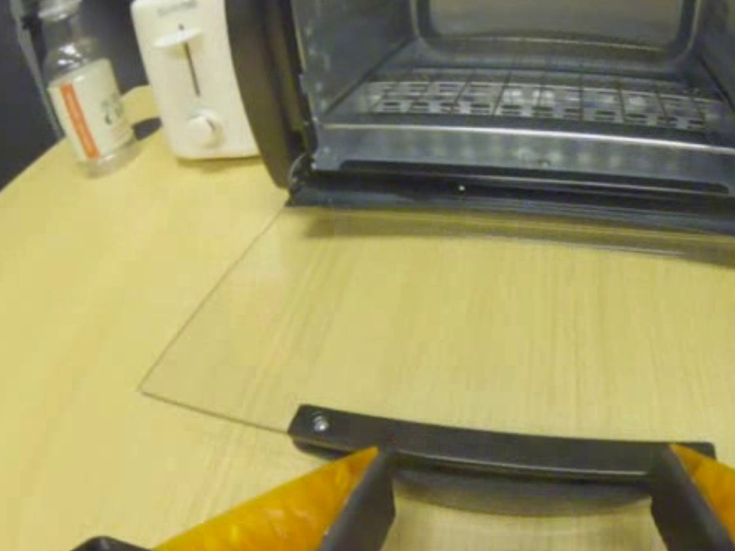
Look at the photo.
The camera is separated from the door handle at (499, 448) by 6.0 inches.
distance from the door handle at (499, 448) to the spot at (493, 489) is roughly 0.7 inches
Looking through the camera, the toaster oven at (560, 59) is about 14.4 inches away.
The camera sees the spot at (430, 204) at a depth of 11.2 inches.
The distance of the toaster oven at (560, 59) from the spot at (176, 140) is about 12.5 inches.
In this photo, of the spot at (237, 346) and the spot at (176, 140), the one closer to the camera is the spot at (237, 346).
